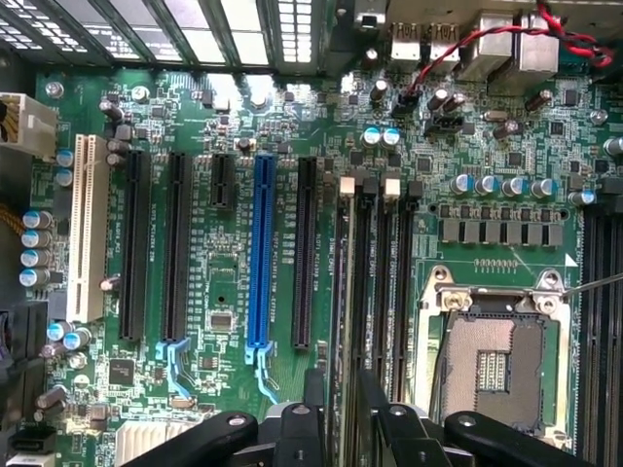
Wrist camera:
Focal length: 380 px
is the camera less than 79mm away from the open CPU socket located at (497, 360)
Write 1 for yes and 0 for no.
0
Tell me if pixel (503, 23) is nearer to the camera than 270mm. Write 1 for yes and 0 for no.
1
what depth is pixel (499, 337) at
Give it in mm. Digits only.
189
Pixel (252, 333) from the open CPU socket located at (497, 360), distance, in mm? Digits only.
121
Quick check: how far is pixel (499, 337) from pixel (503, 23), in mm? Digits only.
144
